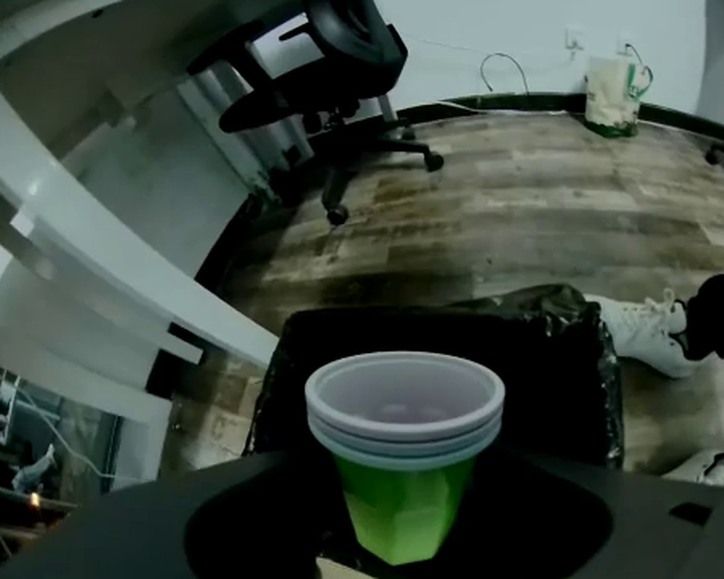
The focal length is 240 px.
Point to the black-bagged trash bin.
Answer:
(600, 384)

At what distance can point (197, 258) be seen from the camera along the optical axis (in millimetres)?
900

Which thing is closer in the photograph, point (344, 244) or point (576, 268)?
point (576, 268)

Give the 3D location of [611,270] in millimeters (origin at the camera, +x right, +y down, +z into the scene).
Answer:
(548, -67, 379)

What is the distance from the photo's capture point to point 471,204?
0.657 metres

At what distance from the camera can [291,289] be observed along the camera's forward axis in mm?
746

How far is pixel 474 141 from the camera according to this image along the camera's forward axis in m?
0.870

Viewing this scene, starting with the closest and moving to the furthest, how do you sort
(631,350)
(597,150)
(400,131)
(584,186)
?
(631,350)
(584,186)
(597,150)
(400,131)

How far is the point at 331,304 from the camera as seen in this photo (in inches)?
25.31

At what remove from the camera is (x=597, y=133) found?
2.196 ft

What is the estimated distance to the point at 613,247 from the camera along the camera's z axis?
1.329 ft

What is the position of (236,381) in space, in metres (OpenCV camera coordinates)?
(-0.354, 0.241, 0.623)

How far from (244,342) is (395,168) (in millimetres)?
855

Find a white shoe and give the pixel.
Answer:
(645, 331)

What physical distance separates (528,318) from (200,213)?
113.3 centimetres

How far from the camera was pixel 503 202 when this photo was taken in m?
0.615

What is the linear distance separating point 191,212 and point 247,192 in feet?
1.045

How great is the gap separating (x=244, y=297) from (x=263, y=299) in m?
0.106

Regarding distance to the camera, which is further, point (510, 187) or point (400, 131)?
point (400, 131)
